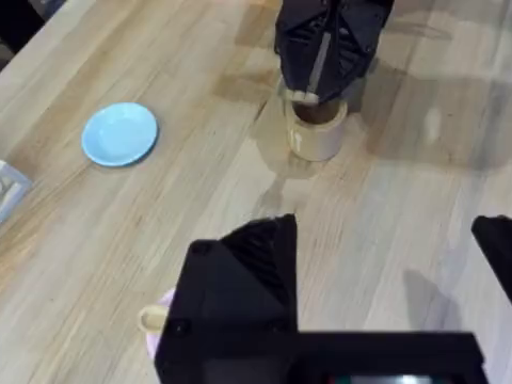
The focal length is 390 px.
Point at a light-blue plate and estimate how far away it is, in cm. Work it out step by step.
Pixel: (122, 129)
Edges: (82, 134), (157, 134)
Size in the image = 157 - 82 = 75 px
Physical size: about 8.0 cm
Distance = focal length * physical size / size in the image = 390 * 8.0 / 75 = 41.6 cm
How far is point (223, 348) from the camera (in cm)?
10.2
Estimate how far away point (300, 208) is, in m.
0.386
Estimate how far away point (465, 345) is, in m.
0.090
